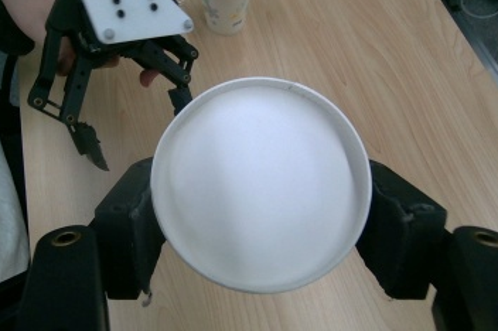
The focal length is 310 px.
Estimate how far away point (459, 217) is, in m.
0.342
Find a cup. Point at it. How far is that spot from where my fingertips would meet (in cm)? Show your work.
Where the fingertips would meet: pixel (254, 179), depth ~ 11.2 cm
Cup: pixel (221, 19), depth ~ 38.9 cm
Forward = object depth - fingertip depth = 38.9 - 11.2 = 27.7 cm
Right of the fingertips ~ -2.0 cm
Down from the fingertips ~ -18.7 cm
Straight-line distance = sqrt(forward**2 + right**2 + down**2) = sqrt(27.7**2 + (-2.0)**2 + (-18.7)**2) = 33.5 cm
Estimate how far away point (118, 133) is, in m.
0.376
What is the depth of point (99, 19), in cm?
18.5
